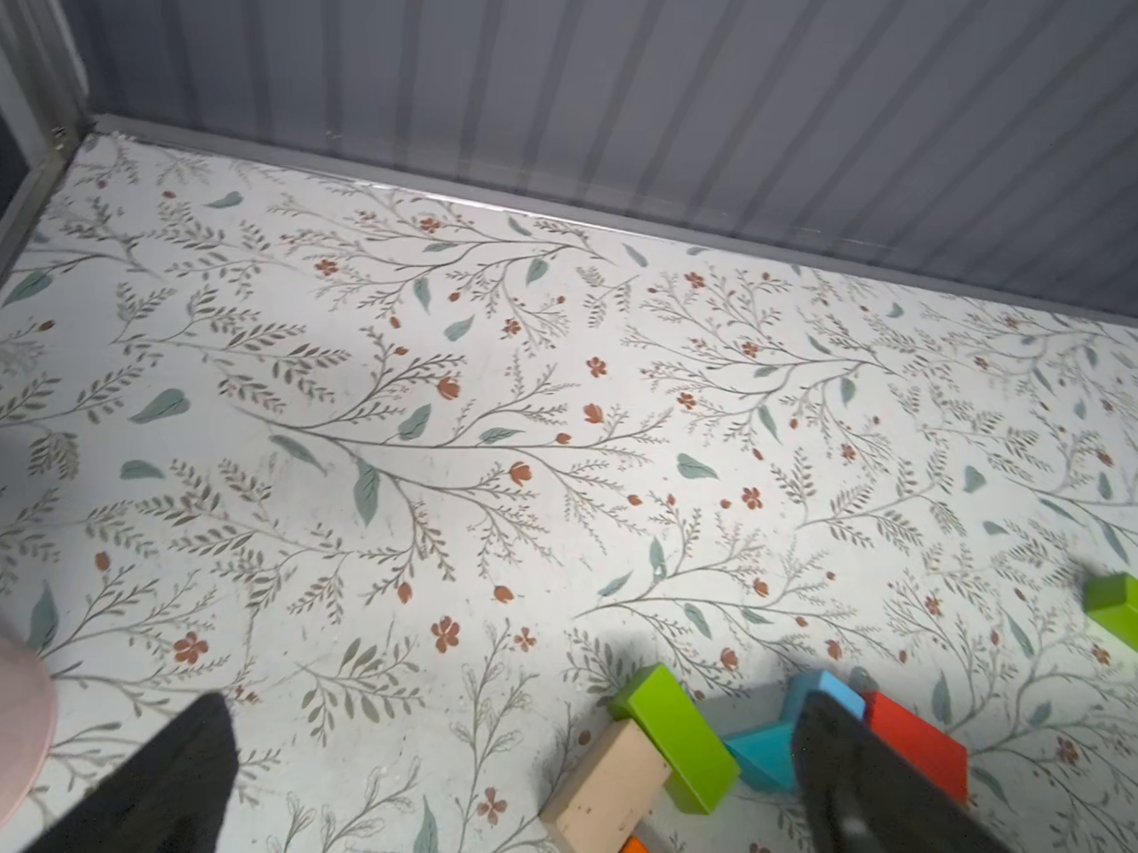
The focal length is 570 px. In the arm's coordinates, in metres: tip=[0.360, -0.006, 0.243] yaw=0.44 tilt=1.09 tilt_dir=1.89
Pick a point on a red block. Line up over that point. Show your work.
Red block: pixel (933, 752)
Where the gripper would land: (402, 781)
Offset right in the picture ≈ 0.287 m
Offset up in the picture ≈ 0.014 m
Picture right, in the arm's axes = (cos(yaw), sin(yaw)) = (cos(0.44), sin(0.44)) = (0.905, 0.426)
Picture up, in the arm's axes = (-sin(yaw), cos(yaw)) = (-0.426, 0.905)
Move = offset right · picture right + offset up · picture up = 0.287 · (0.905, 0.426) + 0.014 · (-0.426, 0.905) = (0.254, 0.135) m
New position = tip + move = (0.360, -0.006) + (0.254, 0.135) = (0.614, 0.129) m
Distance to move = √(0.254² + 0.135²) = 0.288 m
Lined up to begin with (within 0.02 m)? 0.288 ≥ 0.02, so no
